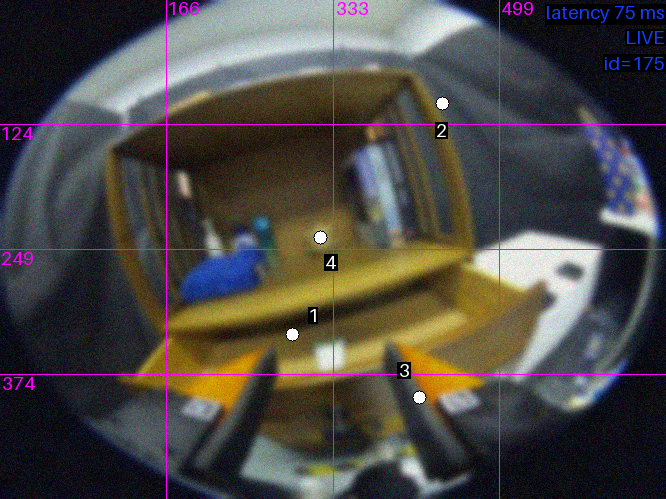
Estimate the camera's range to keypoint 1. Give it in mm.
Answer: roughly 440 mm
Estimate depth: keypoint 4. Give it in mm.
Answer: roughly 594 mm
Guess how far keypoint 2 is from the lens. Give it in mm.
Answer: roughly 980 mm
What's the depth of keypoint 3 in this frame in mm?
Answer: roughly 70 mm
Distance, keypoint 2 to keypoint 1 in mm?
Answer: roughly 1556 mm
